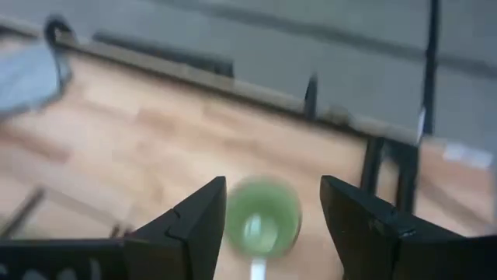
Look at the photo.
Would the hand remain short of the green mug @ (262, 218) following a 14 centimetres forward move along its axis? Yep
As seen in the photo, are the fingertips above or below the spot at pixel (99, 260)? Above
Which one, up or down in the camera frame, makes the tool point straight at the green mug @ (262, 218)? Down
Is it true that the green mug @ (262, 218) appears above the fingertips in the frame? Nope
